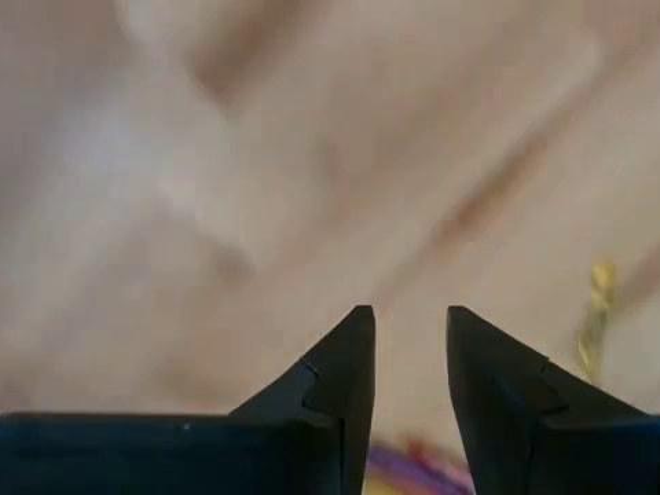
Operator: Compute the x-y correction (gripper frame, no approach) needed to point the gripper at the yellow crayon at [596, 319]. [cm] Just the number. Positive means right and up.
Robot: +10.4, -5.6
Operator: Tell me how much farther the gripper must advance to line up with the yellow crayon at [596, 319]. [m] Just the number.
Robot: 0.107
